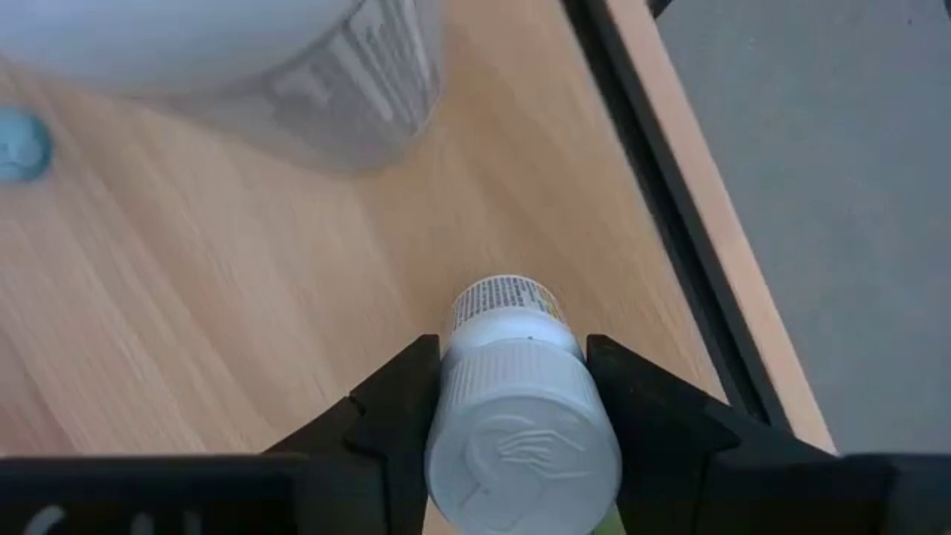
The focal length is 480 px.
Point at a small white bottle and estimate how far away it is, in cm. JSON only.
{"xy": [519, 419], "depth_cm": 7.4}
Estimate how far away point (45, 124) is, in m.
0.147
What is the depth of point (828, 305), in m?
0.789
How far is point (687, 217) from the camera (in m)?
0.161
